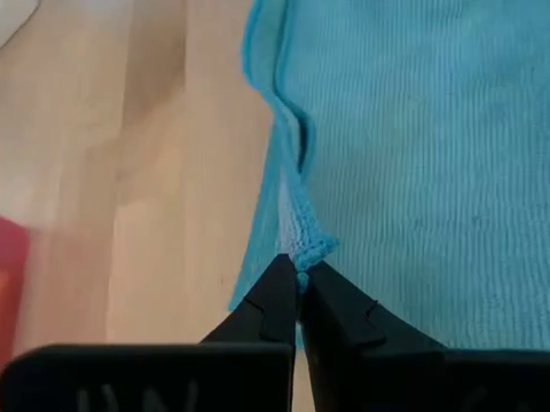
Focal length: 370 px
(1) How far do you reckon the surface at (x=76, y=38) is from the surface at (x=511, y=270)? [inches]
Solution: 12.8 inches
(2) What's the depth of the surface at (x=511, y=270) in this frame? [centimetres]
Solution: 12.5 centimetres
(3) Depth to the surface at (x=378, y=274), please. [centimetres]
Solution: 13.9 centimetres
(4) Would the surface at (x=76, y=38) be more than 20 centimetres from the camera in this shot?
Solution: yes
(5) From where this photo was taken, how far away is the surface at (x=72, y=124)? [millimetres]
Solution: 252 millimetres
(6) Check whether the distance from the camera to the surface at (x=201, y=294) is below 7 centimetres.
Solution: no
